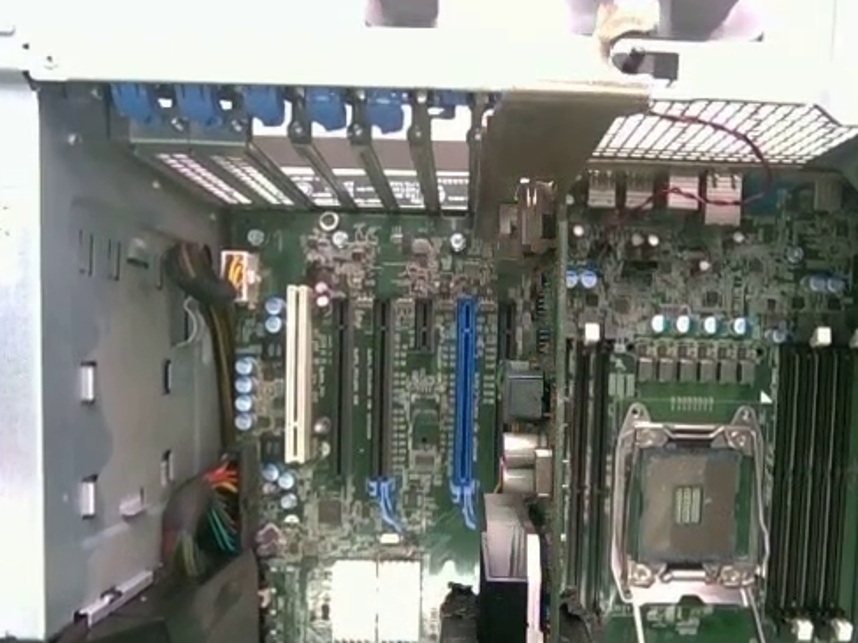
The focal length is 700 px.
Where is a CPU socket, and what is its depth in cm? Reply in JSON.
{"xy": [688, 524], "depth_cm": 35.2}
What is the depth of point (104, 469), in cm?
23.9
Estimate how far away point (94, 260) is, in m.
0.228
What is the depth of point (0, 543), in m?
0.203
